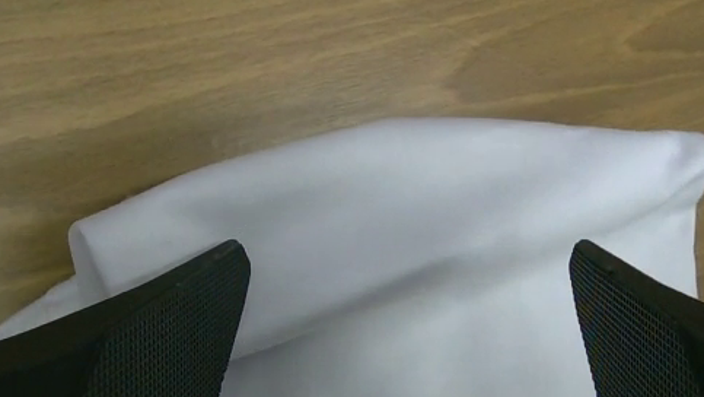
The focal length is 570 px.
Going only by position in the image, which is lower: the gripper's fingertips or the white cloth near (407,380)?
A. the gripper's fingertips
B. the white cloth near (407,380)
B
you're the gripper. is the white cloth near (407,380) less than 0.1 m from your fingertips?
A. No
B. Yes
B
